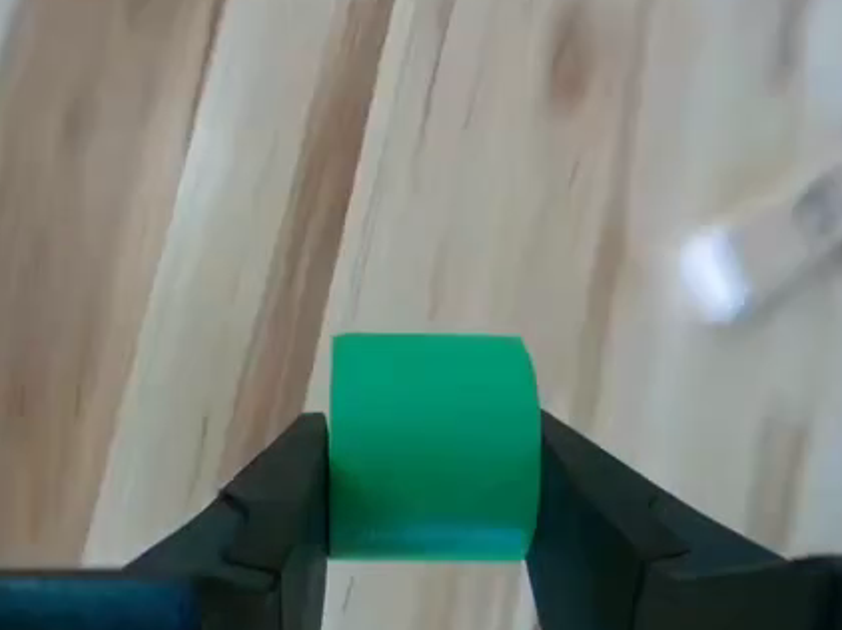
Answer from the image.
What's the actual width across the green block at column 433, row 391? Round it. about 3 cm
